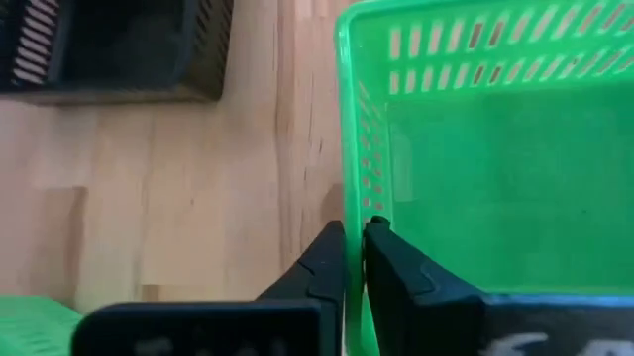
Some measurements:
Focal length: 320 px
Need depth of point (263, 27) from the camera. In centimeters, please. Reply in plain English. Relative to the camera, point (263, 27) sits at a depth of 18.8 cm.
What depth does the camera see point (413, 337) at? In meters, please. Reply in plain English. The depth of point (413, 337) is 0.060 m.
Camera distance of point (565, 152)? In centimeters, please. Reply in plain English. Along the camera's viewing axis, point (565, 152) is 14.1 cm out.
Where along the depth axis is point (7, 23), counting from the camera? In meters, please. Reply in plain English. Point (7, 23) is at a depth of 0.186 m.
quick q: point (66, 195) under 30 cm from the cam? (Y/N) Y
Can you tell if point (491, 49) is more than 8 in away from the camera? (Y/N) N
